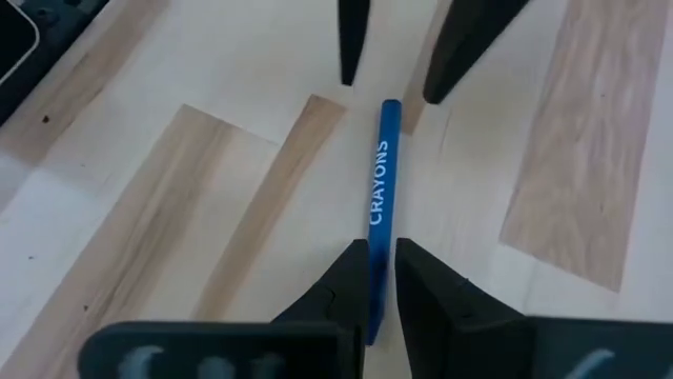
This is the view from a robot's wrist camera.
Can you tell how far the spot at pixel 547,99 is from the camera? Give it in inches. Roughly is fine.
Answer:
about 5 in
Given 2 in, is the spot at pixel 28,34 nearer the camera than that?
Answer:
no
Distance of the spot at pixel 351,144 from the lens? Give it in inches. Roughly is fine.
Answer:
about 5 in
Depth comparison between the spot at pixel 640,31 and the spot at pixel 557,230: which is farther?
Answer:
the spot at pixel 640,31
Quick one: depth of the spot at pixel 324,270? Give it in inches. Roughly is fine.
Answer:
about 4 in
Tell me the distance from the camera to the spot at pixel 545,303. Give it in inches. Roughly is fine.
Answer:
about 4 in
